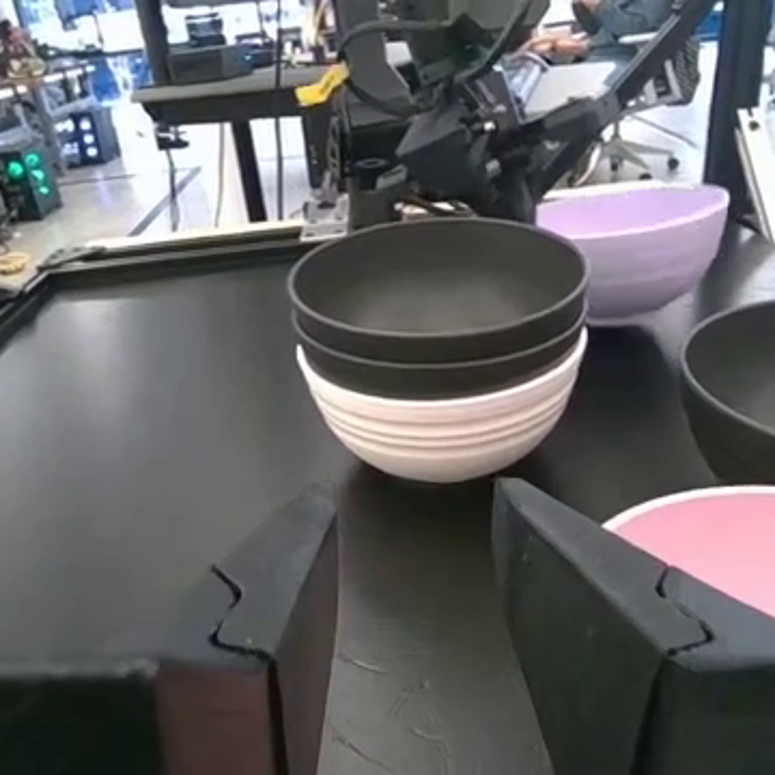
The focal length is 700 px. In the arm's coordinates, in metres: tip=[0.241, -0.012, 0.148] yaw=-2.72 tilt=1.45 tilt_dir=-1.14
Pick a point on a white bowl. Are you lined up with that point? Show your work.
White bowl: at (440, 410)
Spot straight below the gripper: below the image
Error right in the image ≈ 0.018 m
Error up in the image ≈ 0.182 m
Image right, in the arm's axes = (cos(yaw), sin(yaw)) = (cos(-2.72), sin(-2.72)) = (-0.912, -0.409)
Image up, in the arm's axes = (-sin(yaw), cos(yaw)) = (0.409, -0.912)
Move = error right · image right + error up · image up = 0.018 · (-0.912, -0.409) + 0.182 · (0.409, -0.912) = (0.058, -0.173) m
New position = tip + move = (0.241, -0.012) + (0.058, -0.173) = (0.299, -0.185) m
Distance to move = √(0.058² + (-0.173)²) = 0.182 m
Lined up (within 0.02 m)? 0.182 ≥ 0.02, so no
